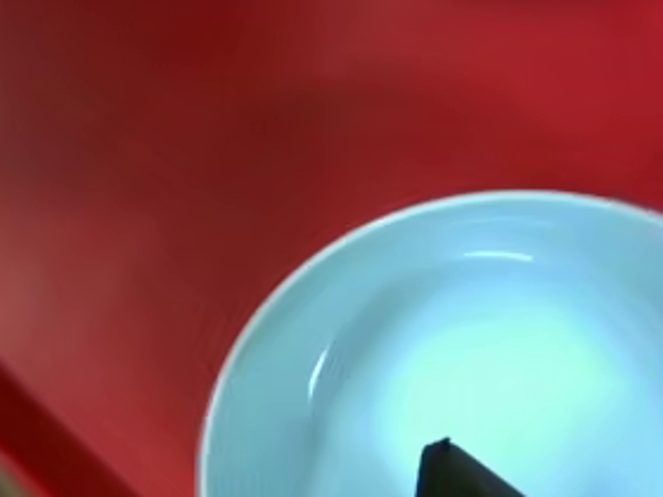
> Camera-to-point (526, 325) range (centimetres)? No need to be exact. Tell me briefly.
About 19 centimeters from the camera.
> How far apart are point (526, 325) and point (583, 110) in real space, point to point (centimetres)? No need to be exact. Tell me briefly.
I get 5 centimeters.
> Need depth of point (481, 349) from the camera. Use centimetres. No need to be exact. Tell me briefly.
It's 20 centimeters away.
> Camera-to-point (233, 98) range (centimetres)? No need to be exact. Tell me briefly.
It's roughly 20 centimeters from the lens.
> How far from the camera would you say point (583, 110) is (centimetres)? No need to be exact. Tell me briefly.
Looks like 19 centimeters.
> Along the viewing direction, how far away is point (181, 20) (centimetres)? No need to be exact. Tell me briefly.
Maybe 20 centimeters.
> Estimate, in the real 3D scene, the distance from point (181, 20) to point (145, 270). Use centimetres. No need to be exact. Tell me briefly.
approx 7 centimeters
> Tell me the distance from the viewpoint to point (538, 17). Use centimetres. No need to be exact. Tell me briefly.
19 centimeters or so.
